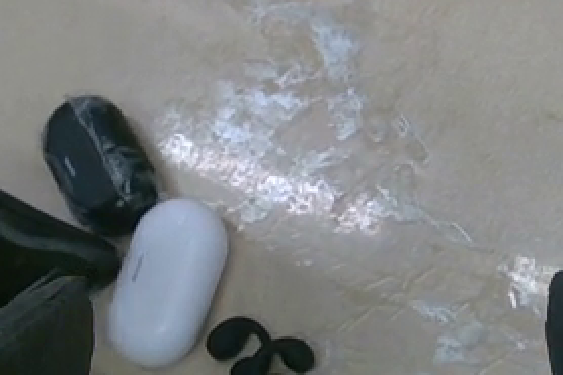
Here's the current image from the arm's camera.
Seen from the camera, the white pill-shaped charging case lies at a depth of 12 inches.
